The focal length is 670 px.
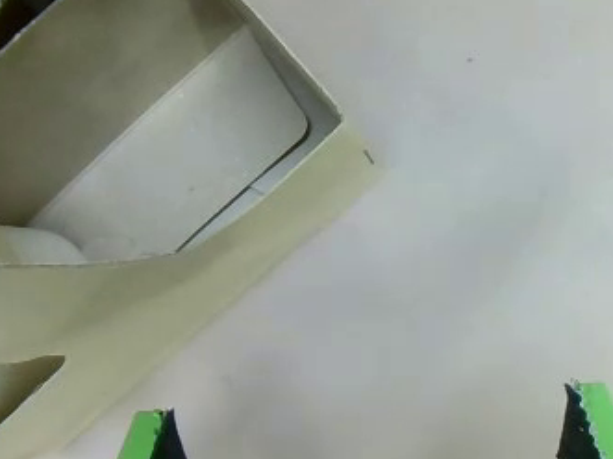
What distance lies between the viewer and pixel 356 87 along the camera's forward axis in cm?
25.4

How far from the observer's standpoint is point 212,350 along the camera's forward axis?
0.841 ft

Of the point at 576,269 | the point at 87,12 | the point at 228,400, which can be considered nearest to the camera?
the point at 87,12

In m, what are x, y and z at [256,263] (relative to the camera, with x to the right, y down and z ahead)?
(-0.018, 0.012, 0.236)

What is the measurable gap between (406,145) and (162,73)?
0.10 metres

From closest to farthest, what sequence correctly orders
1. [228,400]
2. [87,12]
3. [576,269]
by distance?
[87,12] → [576,269] → [228,400]

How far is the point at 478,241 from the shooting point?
0.24 m

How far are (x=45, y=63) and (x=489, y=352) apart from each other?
7.16 inches

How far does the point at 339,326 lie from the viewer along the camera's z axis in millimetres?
246

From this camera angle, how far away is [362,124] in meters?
0.25

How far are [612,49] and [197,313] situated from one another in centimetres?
18.5

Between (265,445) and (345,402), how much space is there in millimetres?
36

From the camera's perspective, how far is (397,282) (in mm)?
243

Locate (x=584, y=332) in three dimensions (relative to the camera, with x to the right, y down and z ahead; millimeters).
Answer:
(100, 37, 226)

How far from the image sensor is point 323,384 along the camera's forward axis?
0.24 metres

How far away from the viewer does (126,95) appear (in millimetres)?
249

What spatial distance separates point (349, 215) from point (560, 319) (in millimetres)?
87

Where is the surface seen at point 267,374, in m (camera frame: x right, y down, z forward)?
(-0.015, 0.055, 0.250)

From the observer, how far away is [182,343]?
10.13 inches

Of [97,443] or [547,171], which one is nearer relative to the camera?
[547,171]

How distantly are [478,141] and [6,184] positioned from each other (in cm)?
18.0

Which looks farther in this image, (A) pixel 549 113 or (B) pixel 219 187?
(B) pixel 219 187

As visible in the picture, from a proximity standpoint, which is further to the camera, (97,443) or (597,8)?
(97,443)
